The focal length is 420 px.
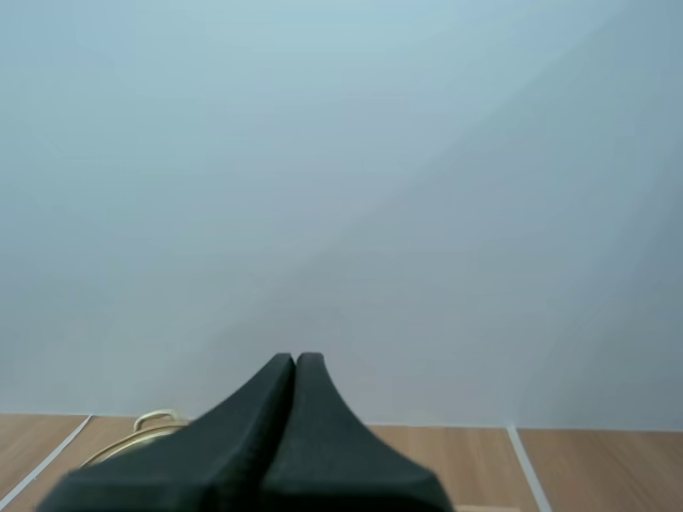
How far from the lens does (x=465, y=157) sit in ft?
1.517

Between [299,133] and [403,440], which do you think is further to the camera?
[403,440]

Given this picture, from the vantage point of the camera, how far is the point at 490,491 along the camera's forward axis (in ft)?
1.501

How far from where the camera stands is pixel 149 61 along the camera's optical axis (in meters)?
0.458

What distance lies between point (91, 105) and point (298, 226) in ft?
0.916

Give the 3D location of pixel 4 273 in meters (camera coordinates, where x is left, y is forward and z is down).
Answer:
(0.464, 0.561, 0.020)

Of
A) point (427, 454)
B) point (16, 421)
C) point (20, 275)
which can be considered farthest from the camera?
point (16, 421)

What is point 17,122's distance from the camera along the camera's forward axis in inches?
19.44

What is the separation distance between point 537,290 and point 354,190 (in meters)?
0.253

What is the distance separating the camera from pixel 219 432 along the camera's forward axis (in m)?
0.069

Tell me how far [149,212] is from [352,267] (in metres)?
0.262

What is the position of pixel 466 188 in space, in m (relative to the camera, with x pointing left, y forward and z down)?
(-0.139, 0.472, -0.081)

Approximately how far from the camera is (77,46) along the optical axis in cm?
46.0

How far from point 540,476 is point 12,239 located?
724mm

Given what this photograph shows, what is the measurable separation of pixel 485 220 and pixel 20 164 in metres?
0.571

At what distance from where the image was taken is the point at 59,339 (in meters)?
0.587

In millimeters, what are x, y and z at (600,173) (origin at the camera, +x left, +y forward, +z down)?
(-283, 456, -95)

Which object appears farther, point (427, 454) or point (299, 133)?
point (427, 454)

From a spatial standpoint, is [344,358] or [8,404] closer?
[344,358]

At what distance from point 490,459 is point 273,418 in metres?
0.510

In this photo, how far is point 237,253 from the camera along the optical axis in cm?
52.1

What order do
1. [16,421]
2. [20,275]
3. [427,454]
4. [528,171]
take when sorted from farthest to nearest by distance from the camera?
[16,421] → [20,275] → [427,454] → [528,171]

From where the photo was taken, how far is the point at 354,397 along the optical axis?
1.867ft
